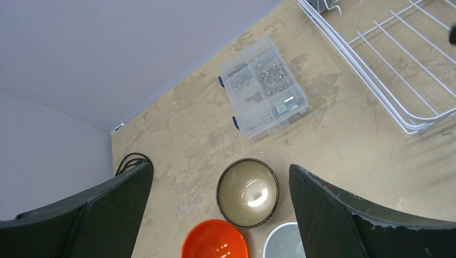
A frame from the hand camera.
The horizontal direction the dish rack at (386,34) must move in the image to reach the brown bowl at (247,185) is left.
Looking at the image, the dish rack at (386,34) is positioned relative to the brown bowl at (247,185) in this vertical direction: up.
